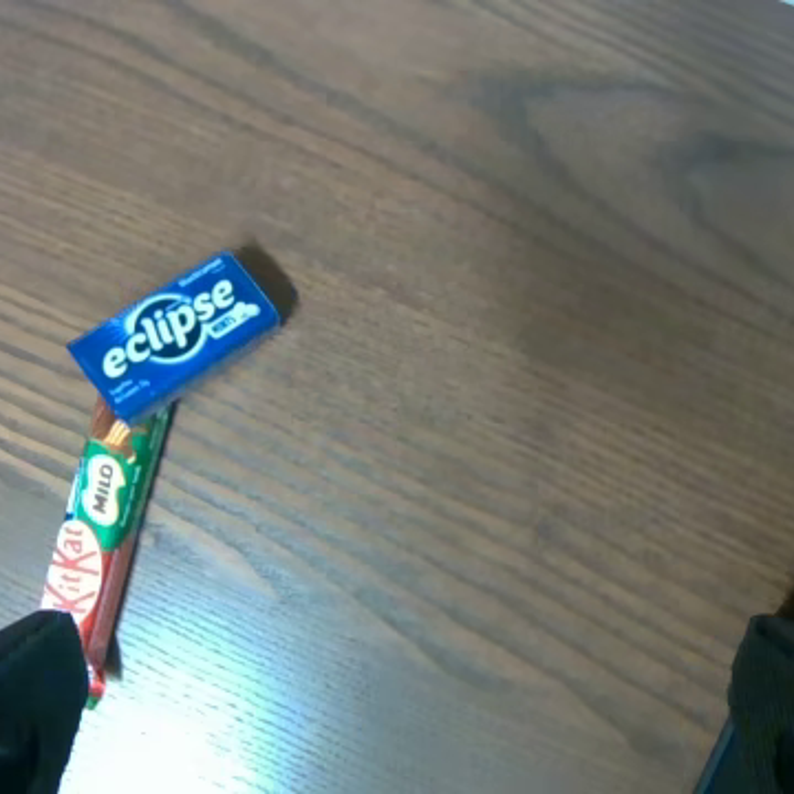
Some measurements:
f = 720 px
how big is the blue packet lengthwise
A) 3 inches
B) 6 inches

A) 3 inches

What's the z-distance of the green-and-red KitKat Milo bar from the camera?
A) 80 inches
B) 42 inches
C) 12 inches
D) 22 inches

C) 12 inches

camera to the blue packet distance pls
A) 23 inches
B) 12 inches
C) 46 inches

B) 12 inches

